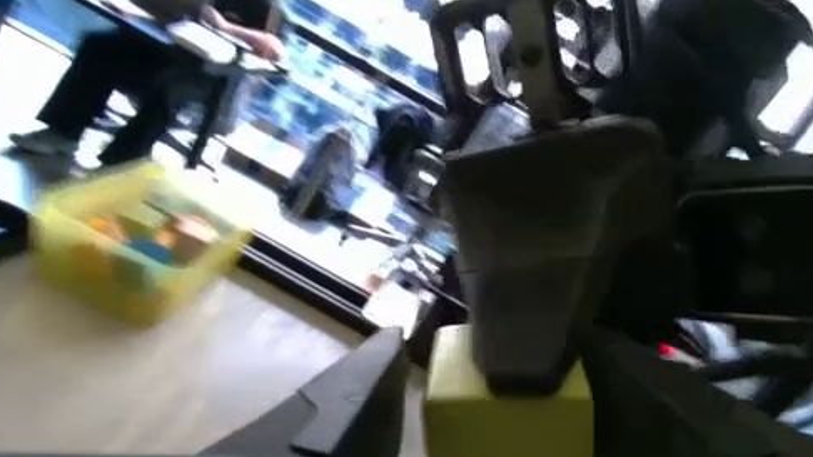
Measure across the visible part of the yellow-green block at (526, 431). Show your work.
Actual span ≈ 2.7 cm
Edge pixels: (424, 431), (593, 431)
Span in the image = 593 - 424 = 169 px
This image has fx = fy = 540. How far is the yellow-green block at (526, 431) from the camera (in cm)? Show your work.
Depth = focal length · actual span / span in the image = 540 · 2.7 / 169 = 8.6 cm
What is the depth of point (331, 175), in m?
3.023
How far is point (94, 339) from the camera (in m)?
0.404
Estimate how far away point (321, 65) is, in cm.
297.7
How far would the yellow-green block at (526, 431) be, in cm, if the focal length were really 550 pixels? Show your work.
Depth = focal length · actual span / span in the image = 550 · 2.7 / 169 = 8.8 cm
